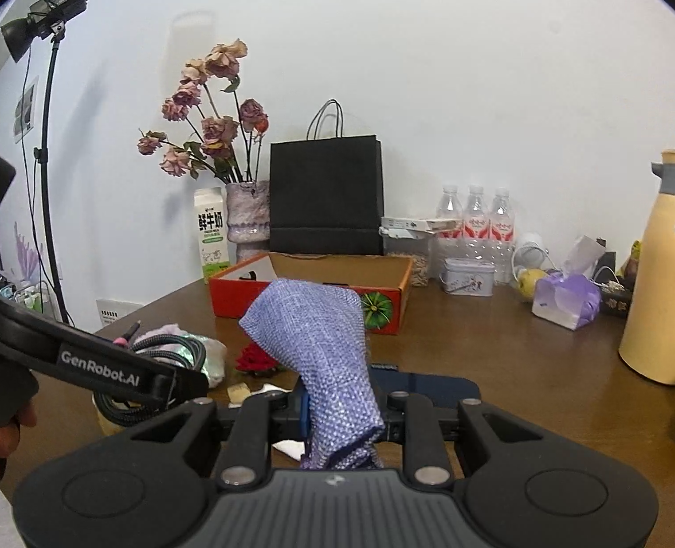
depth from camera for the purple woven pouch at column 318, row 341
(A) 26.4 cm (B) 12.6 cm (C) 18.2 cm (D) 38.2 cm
B

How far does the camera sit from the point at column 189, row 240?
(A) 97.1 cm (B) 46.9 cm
A

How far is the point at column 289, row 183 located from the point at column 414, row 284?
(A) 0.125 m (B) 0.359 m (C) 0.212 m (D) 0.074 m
B

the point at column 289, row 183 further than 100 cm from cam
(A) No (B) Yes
A

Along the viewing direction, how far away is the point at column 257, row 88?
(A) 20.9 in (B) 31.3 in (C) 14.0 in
B

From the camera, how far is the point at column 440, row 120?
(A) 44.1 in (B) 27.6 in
B

